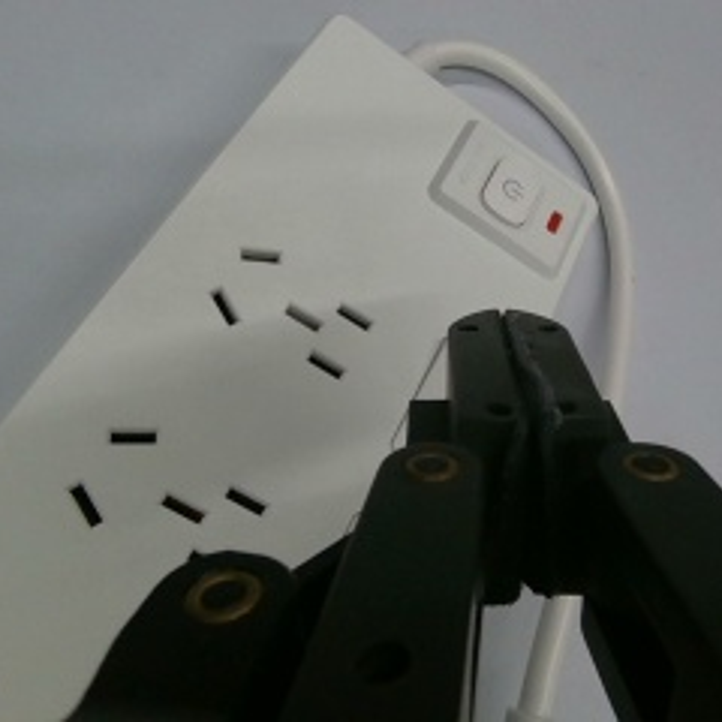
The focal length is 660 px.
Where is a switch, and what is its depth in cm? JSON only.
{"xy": [512, 188], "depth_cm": 16.7}
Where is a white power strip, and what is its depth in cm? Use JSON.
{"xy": [374, 218], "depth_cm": 15.1}
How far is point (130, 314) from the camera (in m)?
0.124
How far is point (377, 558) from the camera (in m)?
0.061
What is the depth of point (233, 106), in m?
0.171
